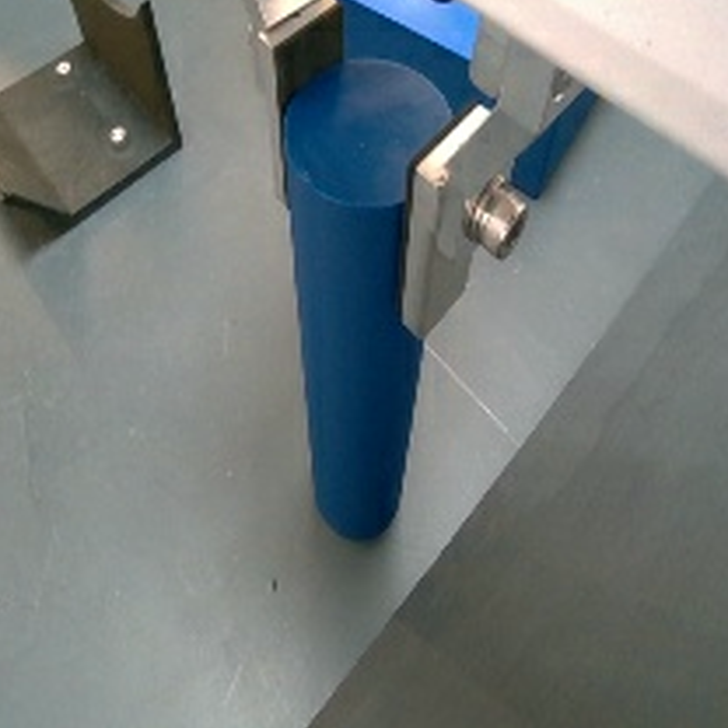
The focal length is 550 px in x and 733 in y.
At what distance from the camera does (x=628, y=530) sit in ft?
0.588

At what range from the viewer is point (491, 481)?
9.97 inches

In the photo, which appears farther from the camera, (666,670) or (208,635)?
(208,635)

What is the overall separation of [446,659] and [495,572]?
0.031 metres

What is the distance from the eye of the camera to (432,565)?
0.738ft

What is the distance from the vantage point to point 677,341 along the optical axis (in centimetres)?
23.7

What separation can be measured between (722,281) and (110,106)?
14.14 inches

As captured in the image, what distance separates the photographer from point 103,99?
354mm

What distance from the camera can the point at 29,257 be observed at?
11.97 inches

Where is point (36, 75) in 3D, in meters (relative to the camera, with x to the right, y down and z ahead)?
(-0.229, -0.152, 0.364)

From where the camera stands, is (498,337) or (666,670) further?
(498,337)

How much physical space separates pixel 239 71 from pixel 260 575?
27.2 cm

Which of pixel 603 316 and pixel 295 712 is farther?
pixel 603 316

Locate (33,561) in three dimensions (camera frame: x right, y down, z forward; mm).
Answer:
(-144, 65, 232)

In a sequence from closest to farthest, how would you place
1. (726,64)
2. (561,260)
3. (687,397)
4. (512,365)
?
(726,64)
(687,397)
(512,365)
(561,260)

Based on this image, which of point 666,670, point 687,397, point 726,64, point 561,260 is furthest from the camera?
point 561,260

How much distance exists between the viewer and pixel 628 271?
308 millimetres

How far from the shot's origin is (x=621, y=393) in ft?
0.763

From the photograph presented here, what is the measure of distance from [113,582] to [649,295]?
0.271 meters

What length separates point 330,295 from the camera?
0.137 metres

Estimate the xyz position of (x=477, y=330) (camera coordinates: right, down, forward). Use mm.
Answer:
(59, -13, 288)

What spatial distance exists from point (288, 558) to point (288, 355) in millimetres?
79

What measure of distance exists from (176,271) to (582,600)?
0.236 metres
